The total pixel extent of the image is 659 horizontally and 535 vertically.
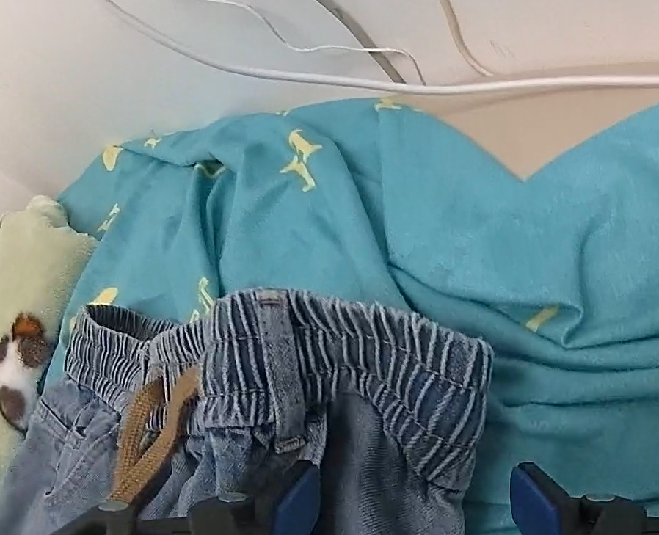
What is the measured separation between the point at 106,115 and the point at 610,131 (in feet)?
2.030

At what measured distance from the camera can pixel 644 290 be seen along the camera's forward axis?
0.524 feet

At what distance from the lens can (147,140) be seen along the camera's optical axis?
2.043 ft

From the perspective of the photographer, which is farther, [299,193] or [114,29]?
[114,29]

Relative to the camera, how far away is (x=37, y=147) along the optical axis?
2.772 feet

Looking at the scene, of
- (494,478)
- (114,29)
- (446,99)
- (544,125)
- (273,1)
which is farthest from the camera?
(114,29)

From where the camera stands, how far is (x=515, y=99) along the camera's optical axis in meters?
0.273

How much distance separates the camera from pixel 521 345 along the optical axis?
177 millimetres

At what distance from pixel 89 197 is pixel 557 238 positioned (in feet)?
2.248

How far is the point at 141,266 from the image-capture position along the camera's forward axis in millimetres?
428

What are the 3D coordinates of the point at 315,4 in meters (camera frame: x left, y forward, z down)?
(0.016, 0.361, -0.188)

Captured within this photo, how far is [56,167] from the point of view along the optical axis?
35.77 inches

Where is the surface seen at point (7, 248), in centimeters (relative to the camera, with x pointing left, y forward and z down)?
(36.3, 53.8, -3.3)

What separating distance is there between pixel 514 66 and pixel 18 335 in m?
0.475

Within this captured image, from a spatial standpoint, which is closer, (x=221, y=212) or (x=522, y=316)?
(x=522, y=316)

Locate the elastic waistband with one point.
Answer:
(388, 346)

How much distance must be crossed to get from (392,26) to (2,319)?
43.7 centimetres

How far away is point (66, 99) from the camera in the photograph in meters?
0.643
